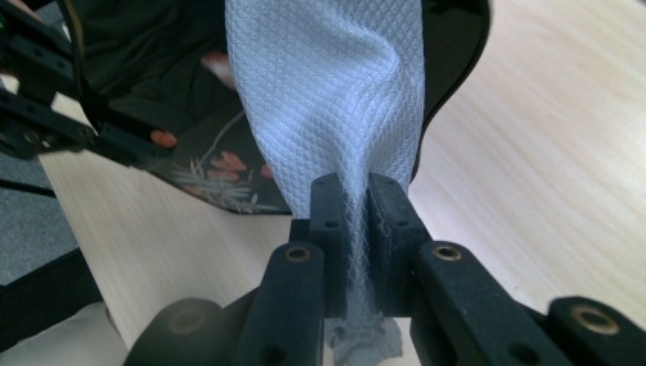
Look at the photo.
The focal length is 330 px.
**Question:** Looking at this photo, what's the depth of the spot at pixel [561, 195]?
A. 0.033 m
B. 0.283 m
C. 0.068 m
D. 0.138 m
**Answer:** B

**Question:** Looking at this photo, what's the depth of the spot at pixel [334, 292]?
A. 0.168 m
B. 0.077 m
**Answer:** B

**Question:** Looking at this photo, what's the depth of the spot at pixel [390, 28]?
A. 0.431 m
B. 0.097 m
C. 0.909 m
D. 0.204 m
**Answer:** B

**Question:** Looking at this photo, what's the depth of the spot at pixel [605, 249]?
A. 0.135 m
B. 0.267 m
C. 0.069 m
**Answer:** B

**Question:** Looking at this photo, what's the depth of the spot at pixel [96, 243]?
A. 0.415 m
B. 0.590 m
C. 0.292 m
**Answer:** C

